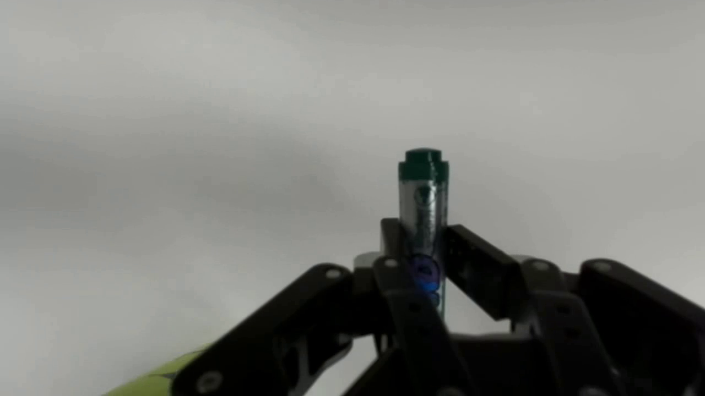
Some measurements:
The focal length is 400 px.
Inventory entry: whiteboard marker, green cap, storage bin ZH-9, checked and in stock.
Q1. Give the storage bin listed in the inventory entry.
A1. ZH-9

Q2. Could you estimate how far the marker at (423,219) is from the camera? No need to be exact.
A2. roughly 0.16 metres

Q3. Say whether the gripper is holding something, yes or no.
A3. yes

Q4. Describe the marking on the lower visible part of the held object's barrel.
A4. a dark blue rounded mark

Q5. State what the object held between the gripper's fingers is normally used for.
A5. writing or drawing

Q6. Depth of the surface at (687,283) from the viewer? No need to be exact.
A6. roughly 0.22 metres

